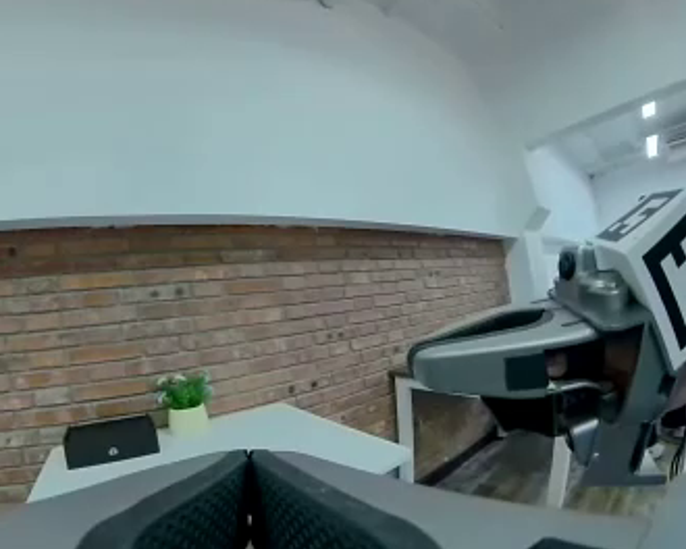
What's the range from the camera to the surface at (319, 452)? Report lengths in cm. 69.1 cm
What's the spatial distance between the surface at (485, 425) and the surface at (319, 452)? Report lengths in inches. 75.2 in
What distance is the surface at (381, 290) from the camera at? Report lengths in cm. 158.6 cm
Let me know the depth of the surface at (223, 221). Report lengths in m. 1.018 m
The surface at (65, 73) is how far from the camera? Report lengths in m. 0.672 m
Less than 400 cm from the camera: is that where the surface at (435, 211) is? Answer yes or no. yes
